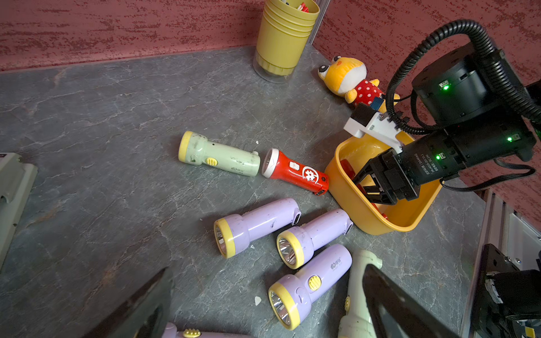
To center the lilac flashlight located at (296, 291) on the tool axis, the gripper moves 3.1 cm right and 12.3 cm down.
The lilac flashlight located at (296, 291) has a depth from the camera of 21.1 cm.
